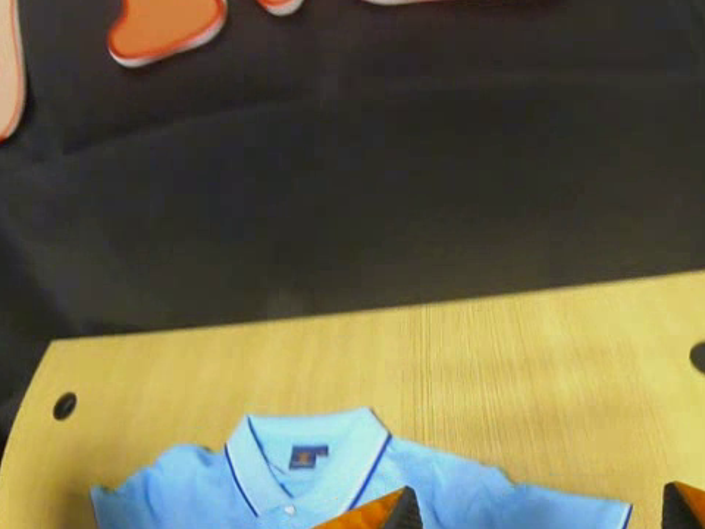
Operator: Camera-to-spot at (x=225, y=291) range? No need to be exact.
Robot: 58cm.
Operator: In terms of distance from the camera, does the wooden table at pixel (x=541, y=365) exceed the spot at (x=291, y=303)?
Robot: No
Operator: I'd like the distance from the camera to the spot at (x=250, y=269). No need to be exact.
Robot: The depth is 55cm.
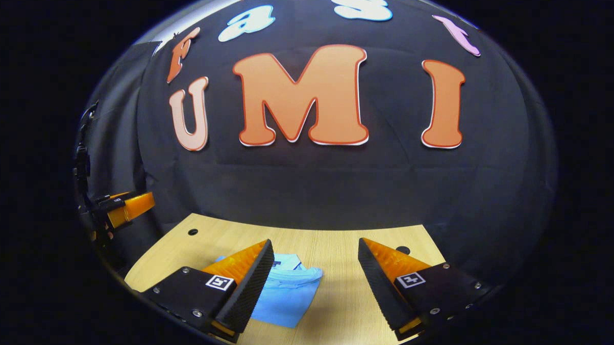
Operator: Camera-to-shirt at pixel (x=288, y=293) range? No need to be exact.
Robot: 31cm.
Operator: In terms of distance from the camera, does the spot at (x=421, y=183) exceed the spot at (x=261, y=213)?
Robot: No
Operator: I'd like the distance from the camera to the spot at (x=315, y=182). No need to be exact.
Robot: The depth is 48cm.
